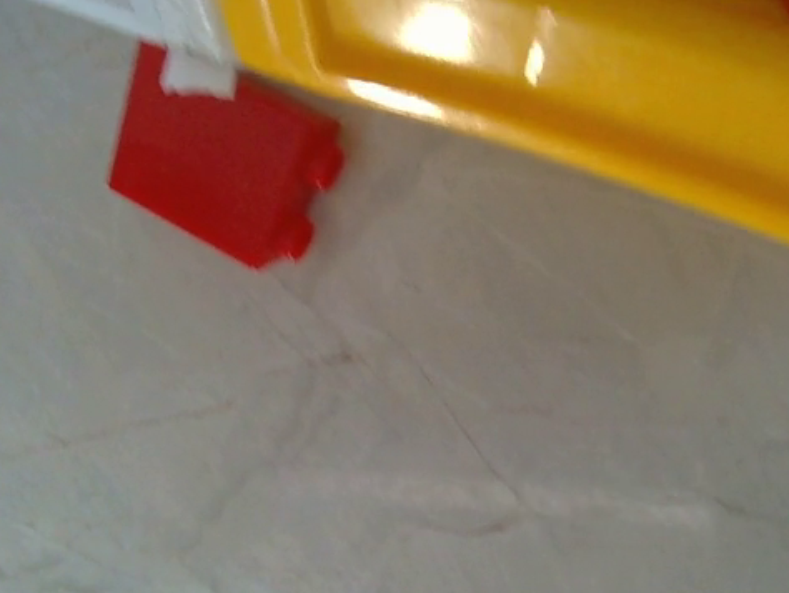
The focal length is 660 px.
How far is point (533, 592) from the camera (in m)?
0.160
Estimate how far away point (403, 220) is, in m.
0.136
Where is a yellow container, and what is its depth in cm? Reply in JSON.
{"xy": [746, 115], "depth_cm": 7.7}
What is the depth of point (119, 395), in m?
0.178
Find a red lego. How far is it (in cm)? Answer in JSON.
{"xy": [232, 169], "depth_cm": 12.6}
